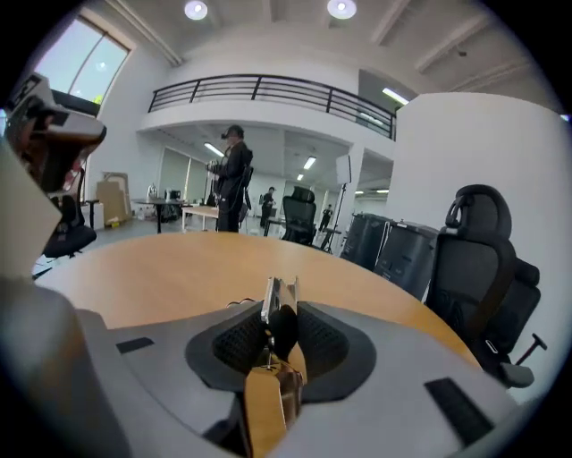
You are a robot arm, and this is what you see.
The z-distance from the camera to the spot at x=350, y=150 is 2.32 m.
In this image, the depth of the spot at x=367, y=228 is roughly 1.82 m.
From the viewpoint of this photo, the spot at x=282, y=116 is 2.13 m away.
Judging by eye, the spot at x=310, y=355 is 0.08 m from the camera.
The spot at x=229, y=176 lies at roughly 1.39 m from the camera.
Taking depth into account, the spot at x=221, y=314 and the spot at x=350, y=150 are 3.13 m apart.
Straight-line distance, the spot at x=381, y=127 to the spot at x=282, y=116: 2.26 m.
Between the spot at x=221, y=314 and the spot at x=381, y=127, the nearer to the camera turns out to be the spot at x=221, y=314.
